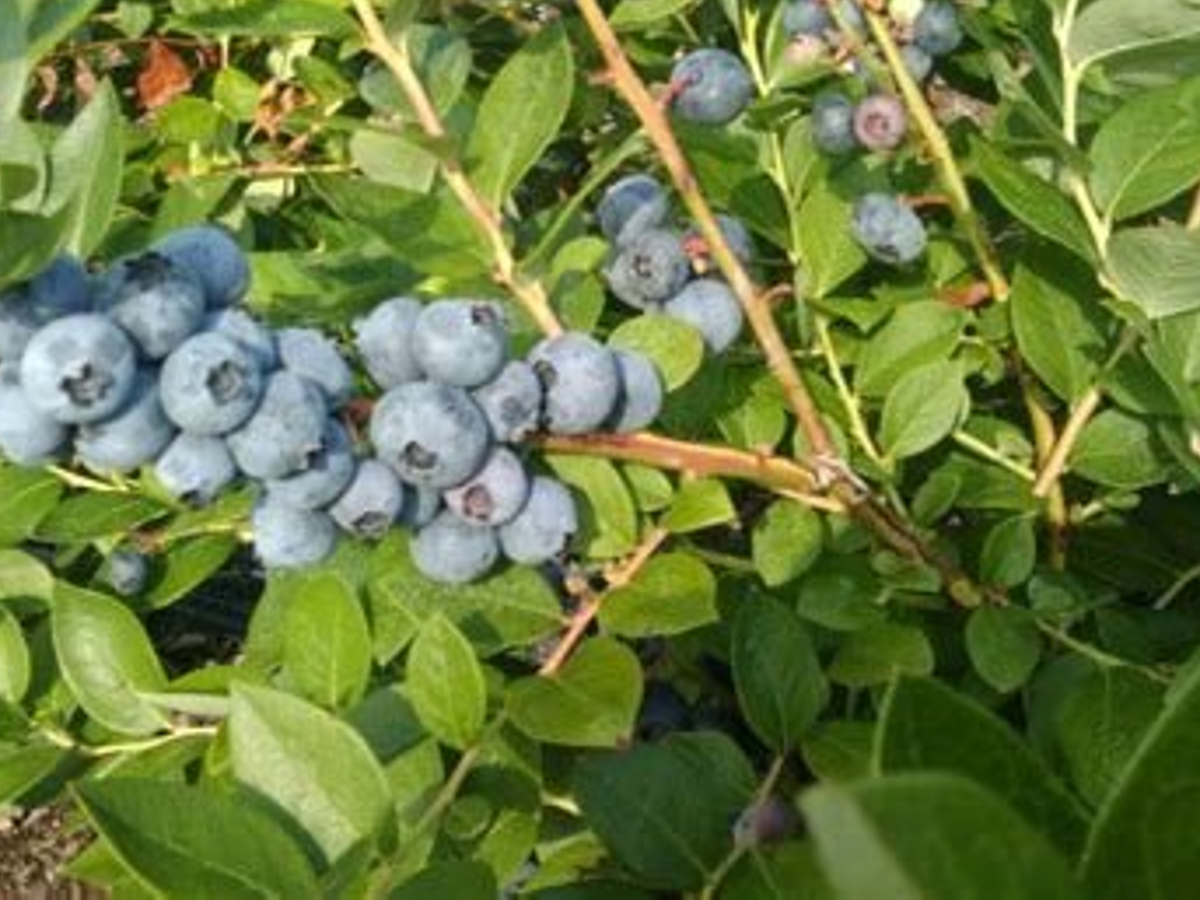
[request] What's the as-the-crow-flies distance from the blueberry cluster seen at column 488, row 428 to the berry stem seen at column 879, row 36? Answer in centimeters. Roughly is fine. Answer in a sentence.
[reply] In the real scene, the blueberry cluster seen at column 488, row 428 and the berry stem seen at column 879, row 36 are separated by 15cm, point to point.
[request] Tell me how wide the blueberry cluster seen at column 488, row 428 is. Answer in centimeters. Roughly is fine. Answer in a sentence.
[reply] From the image, the width of the blueberry cluster seen at column 488, row 428 is estimated at 4cm.
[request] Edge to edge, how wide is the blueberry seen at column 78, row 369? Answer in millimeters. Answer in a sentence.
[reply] The breadth of the blueberry seen at column 78, row 369 is about 15mm.
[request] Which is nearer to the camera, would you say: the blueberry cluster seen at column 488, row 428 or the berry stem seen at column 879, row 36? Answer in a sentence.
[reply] In the depth comparison of the blueberry cluster seen at column 488, row 428 and the berry stem seen at column 879, row 36, the closer one is the blueberry cluster.
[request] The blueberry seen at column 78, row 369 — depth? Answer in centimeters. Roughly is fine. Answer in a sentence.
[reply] Along the camera's viewing axis, the blueberry seen at column 78, row 369 is 29cm out.
